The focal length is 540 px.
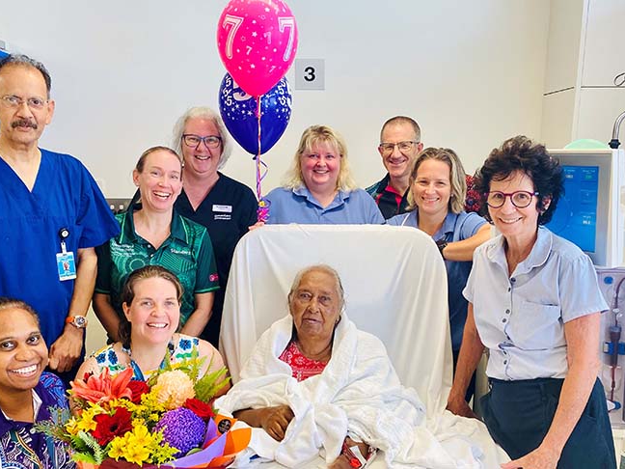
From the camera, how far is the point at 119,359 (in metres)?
1.67

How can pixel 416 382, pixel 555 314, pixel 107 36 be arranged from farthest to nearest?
1. pixel 107 36
2. pixel 416 382
3. pixel 555 314

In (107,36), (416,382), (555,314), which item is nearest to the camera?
(555,314)

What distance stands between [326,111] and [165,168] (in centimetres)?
173

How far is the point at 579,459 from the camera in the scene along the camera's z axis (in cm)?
151

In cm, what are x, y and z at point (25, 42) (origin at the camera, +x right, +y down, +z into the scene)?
(-174, -116, 325)

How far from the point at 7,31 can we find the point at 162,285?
8.25 feet

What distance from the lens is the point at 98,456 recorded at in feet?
3.38

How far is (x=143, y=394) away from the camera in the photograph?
1.12 meters

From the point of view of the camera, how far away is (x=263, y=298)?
79.0 inches

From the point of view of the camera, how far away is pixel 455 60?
3366mm

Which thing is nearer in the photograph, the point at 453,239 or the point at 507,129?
the point at 453,239

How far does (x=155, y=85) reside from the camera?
3329mm

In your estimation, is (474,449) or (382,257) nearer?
(474,449)

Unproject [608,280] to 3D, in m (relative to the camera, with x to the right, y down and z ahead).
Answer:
(0.91, 0.14, 1.68)

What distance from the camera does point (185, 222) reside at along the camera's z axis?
197 cm

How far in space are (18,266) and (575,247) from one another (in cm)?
167

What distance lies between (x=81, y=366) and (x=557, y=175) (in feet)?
5.12

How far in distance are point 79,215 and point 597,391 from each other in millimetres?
1701

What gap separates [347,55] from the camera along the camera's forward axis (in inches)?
132

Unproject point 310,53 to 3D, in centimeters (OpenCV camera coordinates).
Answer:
(-2, -111, 333)

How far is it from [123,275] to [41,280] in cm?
26

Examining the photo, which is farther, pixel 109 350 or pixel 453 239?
pixel 453 239
